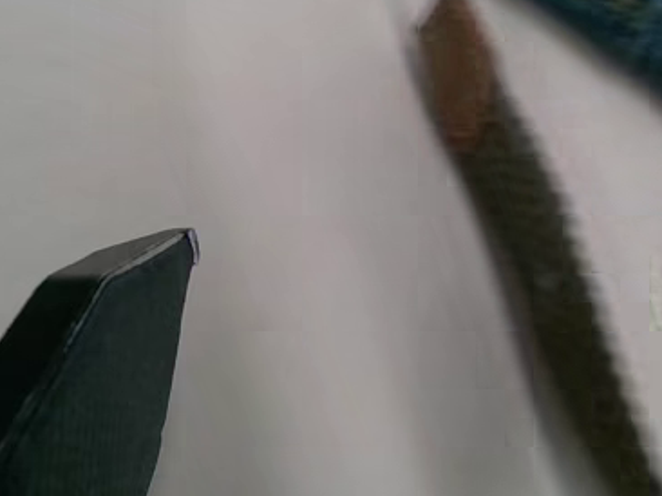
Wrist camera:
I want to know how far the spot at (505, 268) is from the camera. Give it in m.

roughly 0.148 meters

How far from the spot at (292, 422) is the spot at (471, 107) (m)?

roughly 0.075 meters

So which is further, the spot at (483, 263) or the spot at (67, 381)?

the spot at (483, 263)

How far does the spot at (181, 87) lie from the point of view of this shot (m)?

roughly 0.165 meters

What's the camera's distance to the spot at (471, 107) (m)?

roughly 0.152 meters

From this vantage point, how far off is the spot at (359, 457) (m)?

roughly 0.138 meters

